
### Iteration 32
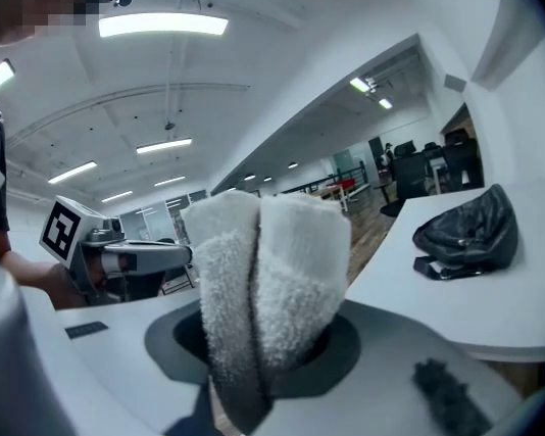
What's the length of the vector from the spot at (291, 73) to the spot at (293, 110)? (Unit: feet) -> ~2.0 feet

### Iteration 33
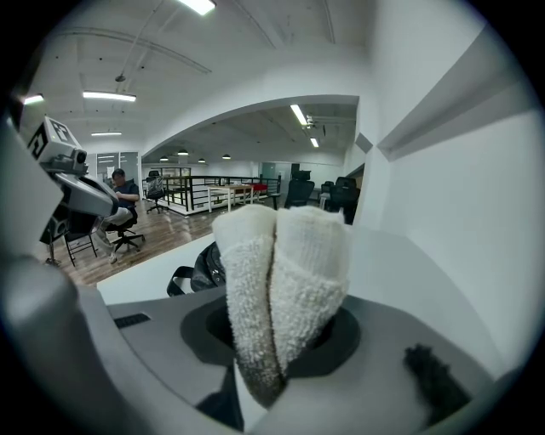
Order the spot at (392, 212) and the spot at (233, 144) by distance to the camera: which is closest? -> The spot at (392, 212) is closer.
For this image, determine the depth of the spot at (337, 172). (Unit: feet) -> Close to 16.5 feet.
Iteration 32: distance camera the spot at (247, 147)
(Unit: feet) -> The camera is 11.4 feet from the spot at (247, 147).
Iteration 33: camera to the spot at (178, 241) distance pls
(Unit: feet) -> 5.8 feet.

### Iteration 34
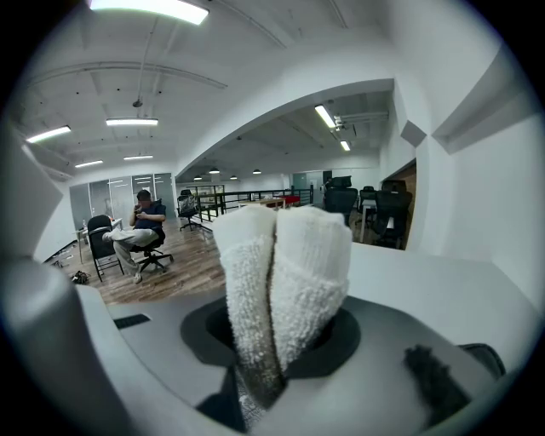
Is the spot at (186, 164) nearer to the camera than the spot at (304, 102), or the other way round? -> Going with the spot at (304, 102).
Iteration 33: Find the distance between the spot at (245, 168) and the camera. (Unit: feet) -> That's 16.7 feet.
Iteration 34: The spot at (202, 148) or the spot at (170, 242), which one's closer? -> Going with the spot at (170, 242).
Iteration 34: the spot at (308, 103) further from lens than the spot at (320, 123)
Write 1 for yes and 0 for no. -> 0
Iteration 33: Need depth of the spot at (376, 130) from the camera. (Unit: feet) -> It's about 3.2 feet away.
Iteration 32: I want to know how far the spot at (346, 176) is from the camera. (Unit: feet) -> It's roughly 17.4 feet from the lens.
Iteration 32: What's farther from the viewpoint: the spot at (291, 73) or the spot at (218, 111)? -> The spot at (218, 111), it's more distant.
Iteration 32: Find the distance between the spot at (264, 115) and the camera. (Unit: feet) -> 8.7 feet.
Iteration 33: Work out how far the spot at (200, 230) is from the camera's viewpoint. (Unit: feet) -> Maybe 7.3 feet.
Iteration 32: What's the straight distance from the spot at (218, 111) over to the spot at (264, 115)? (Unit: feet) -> The distance is about 5.4 feet.
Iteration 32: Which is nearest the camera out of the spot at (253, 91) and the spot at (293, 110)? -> The spot at (293, 110) is nearer the lens.
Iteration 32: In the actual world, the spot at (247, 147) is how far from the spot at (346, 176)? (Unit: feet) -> Somewhere around 12.5 feet.
